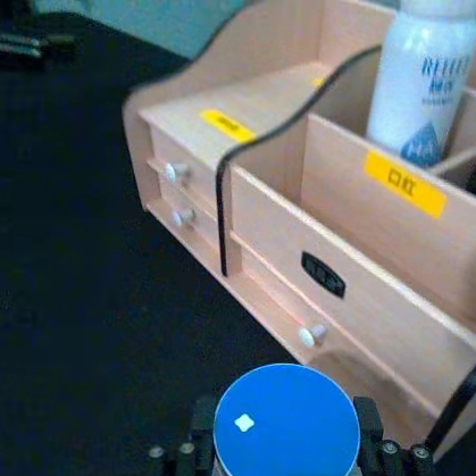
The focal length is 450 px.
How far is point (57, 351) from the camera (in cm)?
26.7
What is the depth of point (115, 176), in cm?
40.3
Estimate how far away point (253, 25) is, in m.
0.330
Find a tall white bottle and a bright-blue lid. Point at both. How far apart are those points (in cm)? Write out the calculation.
Tall white bottle: pixel (425, 80), depth ~ 21.0 cm
Bright-blue lid: pixel (286, 429), depth ~ 14.3 cm
Difference across the image ~ 15.8 cm
Depth difference = 21.0 - 14.3 = 6.7 cm
Straight-line distance = sqrt(difference across the image**2 + depth difference**2) = sqrt(15.8**2 + 6.7**2) = 17.2 cm
